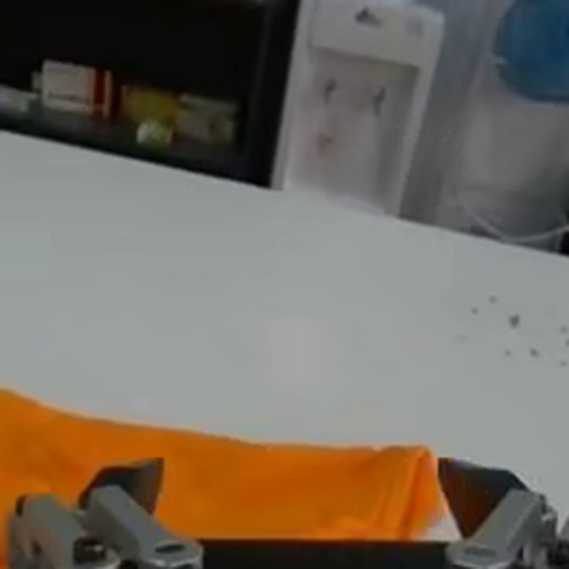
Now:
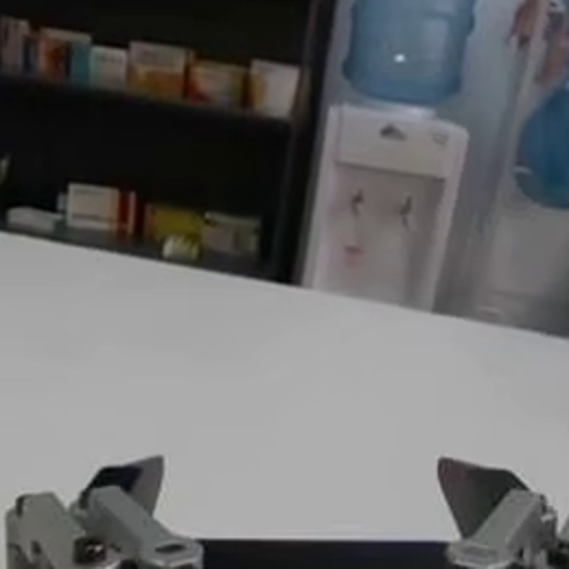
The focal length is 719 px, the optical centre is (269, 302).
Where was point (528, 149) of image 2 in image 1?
[506, 39]
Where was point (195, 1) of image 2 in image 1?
out of view
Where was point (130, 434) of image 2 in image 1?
[43, 317]
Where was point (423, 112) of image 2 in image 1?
out of view
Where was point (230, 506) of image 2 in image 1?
[122, 382]
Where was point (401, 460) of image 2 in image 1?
[289, 346]
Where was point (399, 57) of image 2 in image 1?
out of view
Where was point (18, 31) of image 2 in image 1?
out of view
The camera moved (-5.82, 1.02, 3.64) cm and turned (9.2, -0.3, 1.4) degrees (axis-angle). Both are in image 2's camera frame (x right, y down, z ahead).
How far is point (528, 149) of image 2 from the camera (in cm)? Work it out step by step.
In image 1: (506, 39)
Lens distortion: small
Without the rotation = (506, 39) rotated by (-9.2, 0.3, -1.4) degrees = (495, 158)
Shift in x = 495 - 528 = -33 px
Pixels from centre = 495 - 269 = 226 px
Depth = (focal length · move right - pixels from centre · move ahead) / shift = (719 · (-5.82) - 226 · 3.64) / (-33) = (-4184.58 - 822.64) / (-33) = -5007.22 / (-33) = 151.7 cm
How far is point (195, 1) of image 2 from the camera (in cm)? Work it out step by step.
In image 1: out of view, so can't triangulate
Depth ≈ 181.4 cm
